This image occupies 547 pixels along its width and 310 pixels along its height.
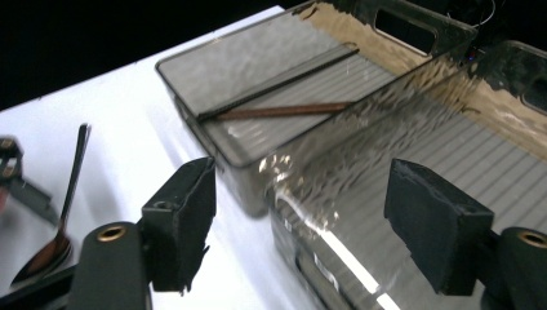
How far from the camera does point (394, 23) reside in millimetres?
343

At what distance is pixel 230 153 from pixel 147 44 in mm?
326

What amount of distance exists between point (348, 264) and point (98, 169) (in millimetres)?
254

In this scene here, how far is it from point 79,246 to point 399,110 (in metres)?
0.278

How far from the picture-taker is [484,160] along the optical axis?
254 mm

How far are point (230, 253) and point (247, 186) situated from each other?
64 millimetres

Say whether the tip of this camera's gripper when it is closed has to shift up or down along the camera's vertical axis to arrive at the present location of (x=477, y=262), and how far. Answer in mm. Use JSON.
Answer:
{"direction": "down", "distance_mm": 20}

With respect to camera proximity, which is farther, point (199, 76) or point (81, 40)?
point (81, 40)

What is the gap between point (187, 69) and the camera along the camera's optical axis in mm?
280

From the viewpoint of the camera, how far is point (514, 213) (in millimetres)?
221

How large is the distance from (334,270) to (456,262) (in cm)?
14.8

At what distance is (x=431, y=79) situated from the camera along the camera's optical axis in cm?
24.8

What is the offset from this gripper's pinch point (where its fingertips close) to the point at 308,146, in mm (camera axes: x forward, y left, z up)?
(81, -16, 12)

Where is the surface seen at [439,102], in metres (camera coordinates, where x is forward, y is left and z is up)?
(0.242, -0.144, 0.045)

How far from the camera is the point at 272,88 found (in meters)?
0.335

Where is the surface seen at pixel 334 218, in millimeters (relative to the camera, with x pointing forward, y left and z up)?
(230, -50, -53)

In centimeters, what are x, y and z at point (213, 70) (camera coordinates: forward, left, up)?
(29.8, 6.4, 9.0)

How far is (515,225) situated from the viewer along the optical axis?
215 mm

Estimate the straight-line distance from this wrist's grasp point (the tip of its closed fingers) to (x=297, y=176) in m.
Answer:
0.071

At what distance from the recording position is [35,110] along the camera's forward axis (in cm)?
34.8

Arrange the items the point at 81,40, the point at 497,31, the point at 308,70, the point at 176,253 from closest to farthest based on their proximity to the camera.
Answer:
the point at 176,253
the point at 308,70
the point at 81,40
the point at 497,31

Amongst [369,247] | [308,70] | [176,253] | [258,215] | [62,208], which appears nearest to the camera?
[176,253]

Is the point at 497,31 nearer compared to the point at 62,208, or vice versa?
the point at 62,208

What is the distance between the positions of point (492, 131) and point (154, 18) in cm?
49.5

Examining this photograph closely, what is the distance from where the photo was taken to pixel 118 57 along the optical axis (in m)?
0.469

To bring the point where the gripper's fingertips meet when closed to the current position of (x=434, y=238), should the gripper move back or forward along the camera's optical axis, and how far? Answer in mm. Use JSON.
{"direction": "back", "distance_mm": 36}

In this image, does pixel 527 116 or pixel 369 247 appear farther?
pixel 527 116
